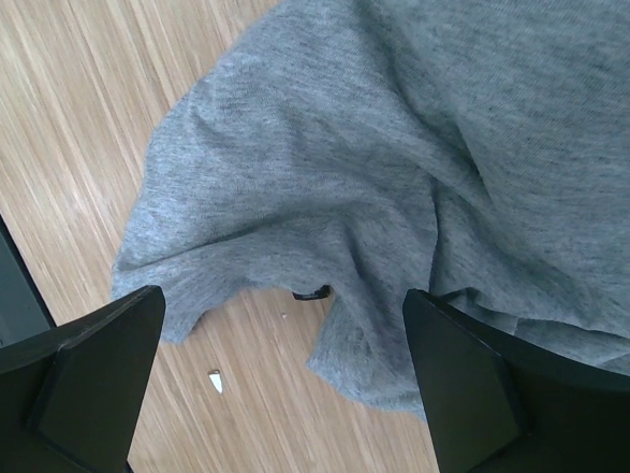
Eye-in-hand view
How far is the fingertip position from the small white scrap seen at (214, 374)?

about 10.5 cm

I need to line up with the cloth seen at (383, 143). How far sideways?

3.6 cm right

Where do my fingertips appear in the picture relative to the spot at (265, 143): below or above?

below

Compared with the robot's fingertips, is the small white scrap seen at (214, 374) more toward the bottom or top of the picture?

bottom

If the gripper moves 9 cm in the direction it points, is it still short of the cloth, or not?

no

